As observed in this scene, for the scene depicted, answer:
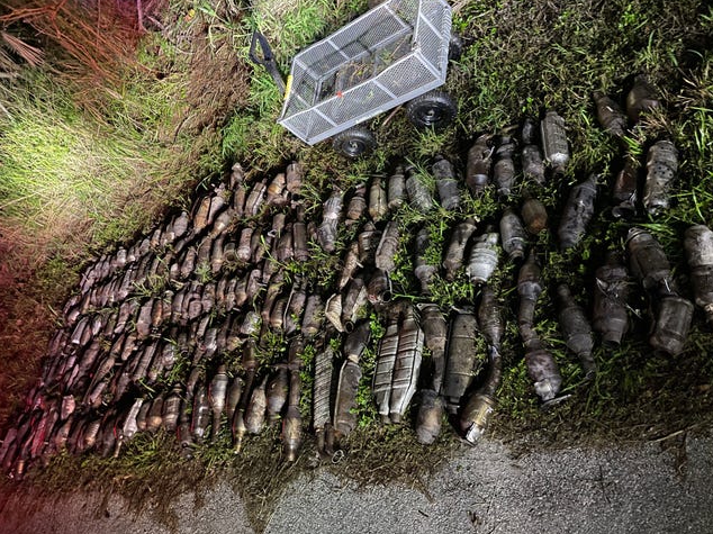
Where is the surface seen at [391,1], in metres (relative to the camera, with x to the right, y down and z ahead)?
(0.25, -1.90, 3.60)

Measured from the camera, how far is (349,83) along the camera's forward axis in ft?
11.9

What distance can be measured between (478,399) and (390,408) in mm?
480

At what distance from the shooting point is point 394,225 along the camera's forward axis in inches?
127

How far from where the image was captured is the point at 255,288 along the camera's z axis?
3807 mm

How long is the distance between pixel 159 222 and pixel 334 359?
111 inches

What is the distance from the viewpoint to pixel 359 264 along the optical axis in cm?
333

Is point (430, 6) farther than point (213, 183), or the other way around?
point (213, 183)

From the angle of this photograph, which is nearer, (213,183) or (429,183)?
(429,183)

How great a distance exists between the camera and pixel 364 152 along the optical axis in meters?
3.72

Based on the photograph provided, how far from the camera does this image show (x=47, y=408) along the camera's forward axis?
5070mm

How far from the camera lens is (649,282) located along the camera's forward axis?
2329mm

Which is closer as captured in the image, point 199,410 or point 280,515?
point 280,515

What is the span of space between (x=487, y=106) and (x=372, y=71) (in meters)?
0.84

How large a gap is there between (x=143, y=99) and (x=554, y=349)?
4.67m

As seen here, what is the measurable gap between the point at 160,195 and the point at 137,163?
47 centimetres

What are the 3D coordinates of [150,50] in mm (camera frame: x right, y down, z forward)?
(-2182, -2294, 5298)

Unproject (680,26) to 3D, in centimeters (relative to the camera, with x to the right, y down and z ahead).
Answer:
(182, -135, 284)

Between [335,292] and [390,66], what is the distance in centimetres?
147

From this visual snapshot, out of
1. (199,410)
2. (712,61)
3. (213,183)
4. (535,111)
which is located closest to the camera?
(712,61)

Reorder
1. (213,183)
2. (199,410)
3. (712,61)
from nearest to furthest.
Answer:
(712,61), (199,410), (213,183)

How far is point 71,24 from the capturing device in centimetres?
491

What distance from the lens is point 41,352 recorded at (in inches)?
222
